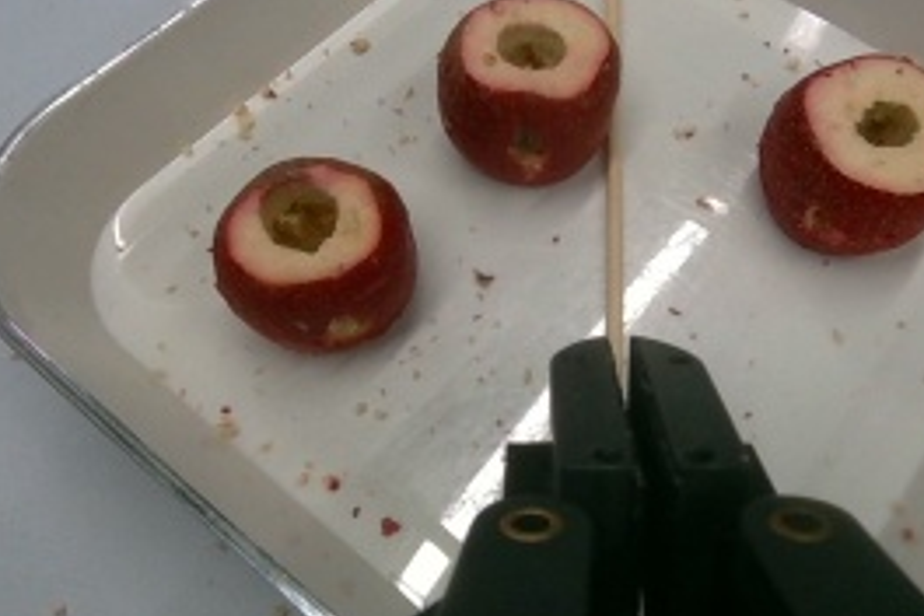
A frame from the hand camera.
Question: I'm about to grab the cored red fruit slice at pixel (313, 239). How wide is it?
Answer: 2.7 centimeters

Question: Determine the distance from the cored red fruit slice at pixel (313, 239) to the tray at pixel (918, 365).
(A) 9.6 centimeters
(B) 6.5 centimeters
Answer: A

